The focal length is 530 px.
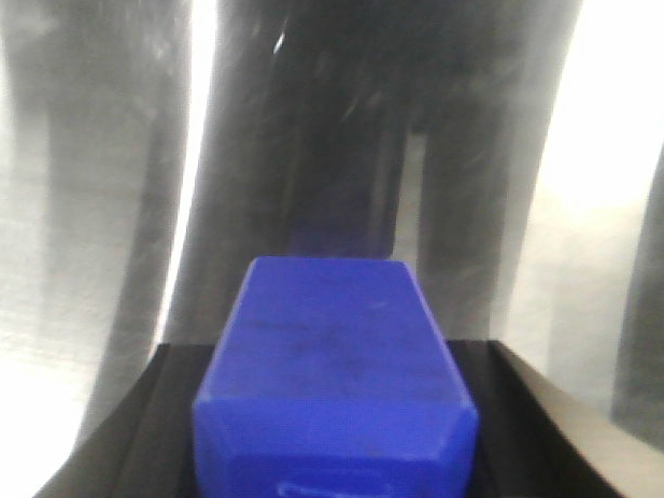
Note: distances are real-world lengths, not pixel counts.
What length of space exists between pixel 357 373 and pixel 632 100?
0.468 ft

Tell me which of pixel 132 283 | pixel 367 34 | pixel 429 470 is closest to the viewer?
pixel 429 470

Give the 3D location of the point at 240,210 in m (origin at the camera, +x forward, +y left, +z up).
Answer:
(0.179, 0.030, 0.013)

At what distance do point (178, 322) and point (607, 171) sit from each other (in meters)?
0.158

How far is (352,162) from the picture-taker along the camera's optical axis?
0.173 m

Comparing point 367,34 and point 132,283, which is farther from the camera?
point 132,283

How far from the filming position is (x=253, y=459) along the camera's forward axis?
0.067m

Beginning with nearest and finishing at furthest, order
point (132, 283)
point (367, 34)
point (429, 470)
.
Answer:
point (429, 470)
point (367, 34)
point (132, 283)

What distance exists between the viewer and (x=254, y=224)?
181 mm

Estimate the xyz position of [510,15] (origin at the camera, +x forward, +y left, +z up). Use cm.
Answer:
(15.9, -5.3, 6.9)

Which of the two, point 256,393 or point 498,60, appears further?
point 498,60

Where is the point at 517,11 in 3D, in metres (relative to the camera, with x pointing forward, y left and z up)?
(0.158, -0.054, 0.070)

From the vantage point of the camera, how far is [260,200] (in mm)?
177

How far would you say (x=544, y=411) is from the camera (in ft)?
0.265

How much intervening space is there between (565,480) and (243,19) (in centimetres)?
14.3

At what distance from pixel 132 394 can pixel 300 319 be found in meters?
0.031

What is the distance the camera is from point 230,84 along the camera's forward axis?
165 millimetres

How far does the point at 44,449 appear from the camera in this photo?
200mm

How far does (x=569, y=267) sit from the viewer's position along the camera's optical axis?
192 millimetres

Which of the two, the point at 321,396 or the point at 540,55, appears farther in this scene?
the point at 540,55

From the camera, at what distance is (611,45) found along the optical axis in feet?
0.535

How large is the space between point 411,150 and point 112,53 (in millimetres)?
98

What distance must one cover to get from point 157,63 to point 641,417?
205mm
